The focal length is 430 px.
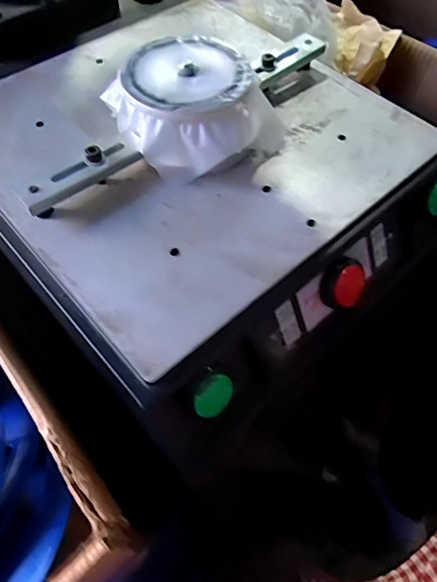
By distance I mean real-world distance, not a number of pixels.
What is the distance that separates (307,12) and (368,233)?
36.0 cm

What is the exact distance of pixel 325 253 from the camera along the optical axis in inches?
13.34

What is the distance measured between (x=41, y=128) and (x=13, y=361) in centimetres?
22.6

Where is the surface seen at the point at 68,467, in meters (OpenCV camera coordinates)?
(-0.093, 0.108, 0.267)

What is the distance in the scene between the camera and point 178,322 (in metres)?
0.301

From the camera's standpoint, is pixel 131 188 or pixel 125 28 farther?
pixel 125 28

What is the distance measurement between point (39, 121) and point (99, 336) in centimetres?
23.7

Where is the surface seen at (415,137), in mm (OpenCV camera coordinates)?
(186, -146, 411)

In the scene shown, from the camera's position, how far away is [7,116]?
40.9 cm

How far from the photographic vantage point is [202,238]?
33.8 cm

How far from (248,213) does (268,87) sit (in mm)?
175

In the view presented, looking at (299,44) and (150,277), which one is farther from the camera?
(299,44)

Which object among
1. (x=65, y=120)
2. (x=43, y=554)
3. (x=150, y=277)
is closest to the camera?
(x=150, y=277)

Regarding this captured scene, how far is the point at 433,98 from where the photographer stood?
599mm

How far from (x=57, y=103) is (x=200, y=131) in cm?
17.5

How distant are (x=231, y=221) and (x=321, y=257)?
7.7 centimetres

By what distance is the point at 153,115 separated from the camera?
1.110ft

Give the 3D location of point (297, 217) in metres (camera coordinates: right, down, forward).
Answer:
(0.064, -0.060, 0.352)

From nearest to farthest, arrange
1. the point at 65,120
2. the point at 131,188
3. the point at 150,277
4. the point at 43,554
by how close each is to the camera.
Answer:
1. the point at 150,277
2. the point at 131,188
3. the point at 65,120
4. the point at 43,554

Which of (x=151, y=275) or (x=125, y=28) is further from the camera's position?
(x=125, y=28)

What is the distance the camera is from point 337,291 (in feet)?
1.181

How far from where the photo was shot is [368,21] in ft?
1.859

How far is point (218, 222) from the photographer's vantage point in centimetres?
34.8
